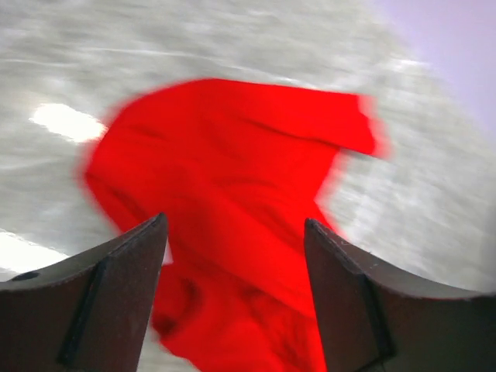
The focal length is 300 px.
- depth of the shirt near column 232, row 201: 32 cm
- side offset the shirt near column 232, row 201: Left 1 cm
